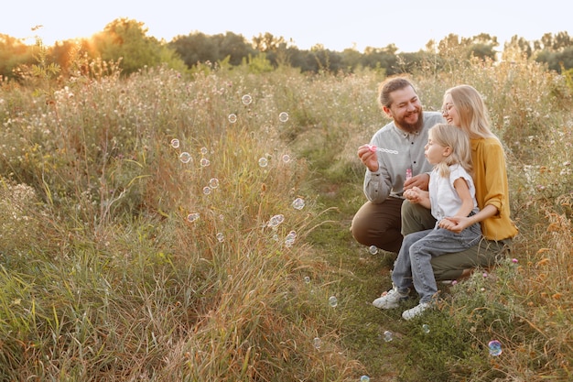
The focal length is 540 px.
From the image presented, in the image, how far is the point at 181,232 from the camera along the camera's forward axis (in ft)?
10.6

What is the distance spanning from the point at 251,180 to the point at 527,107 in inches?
136

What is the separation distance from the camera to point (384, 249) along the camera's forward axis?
436cm

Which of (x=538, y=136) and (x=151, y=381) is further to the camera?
(x=538, y=136)

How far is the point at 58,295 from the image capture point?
2.66m

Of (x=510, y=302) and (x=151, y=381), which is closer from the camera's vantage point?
(x=151, y=381)

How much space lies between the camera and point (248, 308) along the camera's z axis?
8.65ft

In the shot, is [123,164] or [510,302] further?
[123,164]

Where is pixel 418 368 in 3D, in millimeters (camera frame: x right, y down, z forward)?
(695, 934, 2820)

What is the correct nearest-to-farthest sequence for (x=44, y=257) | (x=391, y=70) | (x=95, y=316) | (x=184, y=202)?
(x=95, y=316) < (x=44, y=257) < (x=184, y=202) < (x=391, y=70)

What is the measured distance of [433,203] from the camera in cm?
348

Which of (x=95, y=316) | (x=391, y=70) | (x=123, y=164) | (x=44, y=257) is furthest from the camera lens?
(x=391, y=70)

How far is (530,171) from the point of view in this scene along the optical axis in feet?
13.9

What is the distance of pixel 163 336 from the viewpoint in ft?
8.25

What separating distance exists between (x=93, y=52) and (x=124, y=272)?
12437mm

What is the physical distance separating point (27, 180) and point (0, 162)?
0.40m

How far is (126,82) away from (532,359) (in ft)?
23.4

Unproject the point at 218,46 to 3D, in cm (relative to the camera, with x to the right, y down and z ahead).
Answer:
(-307, -650, 2412)

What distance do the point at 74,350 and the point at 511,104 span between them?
215 inches

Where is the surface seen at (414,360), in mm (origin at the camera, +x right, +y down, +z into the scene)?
(693, 919, 2910)

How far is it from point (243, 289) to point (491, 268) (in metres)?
1.62

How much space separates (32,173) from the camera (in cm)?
482

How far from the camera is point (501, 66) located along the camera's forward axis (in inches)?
291
